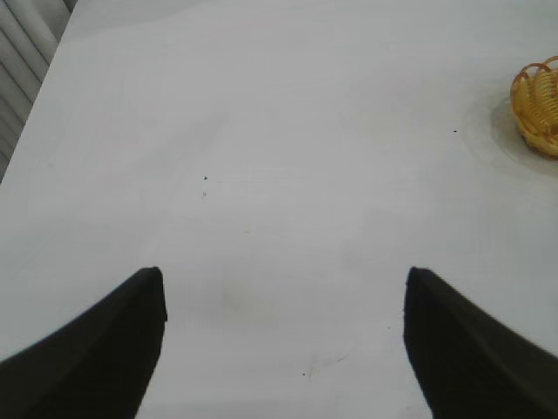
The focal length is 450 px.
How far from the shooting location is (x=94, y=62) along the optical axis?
1.808ft

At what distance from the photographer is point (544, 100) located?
0.444m

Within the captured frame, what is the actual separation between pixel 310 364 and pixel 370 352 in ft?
0.148

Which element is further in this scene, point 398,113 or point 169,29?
point 169,29

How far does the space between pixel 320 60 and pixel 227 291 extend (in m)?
0.305

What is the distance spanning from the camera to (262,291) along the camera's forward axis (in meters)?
0.369

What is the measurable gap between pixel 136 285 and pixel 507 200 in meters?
0.384

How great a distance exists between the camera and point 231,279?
1.232 feet

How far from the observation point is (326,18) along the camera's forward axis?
0.584 metres

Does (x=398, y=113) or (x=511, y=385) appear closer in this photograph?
(x=511, y=385)

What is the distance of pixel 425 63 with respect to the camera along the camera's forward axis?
0.526 meters

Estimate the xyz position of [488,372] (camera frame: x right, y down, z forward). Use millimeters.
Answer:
(35, 30, 78)

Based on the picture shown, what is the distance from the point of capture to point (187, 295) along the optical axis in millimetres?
369

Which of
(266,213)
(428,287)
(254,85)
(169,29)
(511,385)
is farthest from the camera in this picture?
(169,29)

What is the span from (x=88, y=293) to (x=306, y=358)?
186mm

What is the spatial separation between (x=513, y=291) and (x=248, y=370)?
0.215 metres

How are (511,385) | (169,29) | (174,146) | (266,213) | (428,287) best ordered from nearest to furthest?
(511,385), (428,287), (266,213), (174,146), (169,29)

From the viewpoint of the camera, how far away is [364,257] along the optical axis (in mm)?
383

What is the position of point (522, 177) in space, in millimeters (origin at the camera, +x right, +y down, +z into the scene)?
(222, -19, 422)

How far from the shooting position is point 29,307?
14.51 inches

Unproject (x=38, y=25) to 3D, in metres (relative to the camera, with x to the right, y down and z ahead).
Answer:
(-0.327, -0.229, 0.605)

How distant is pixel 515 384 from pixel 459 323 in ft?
0.069
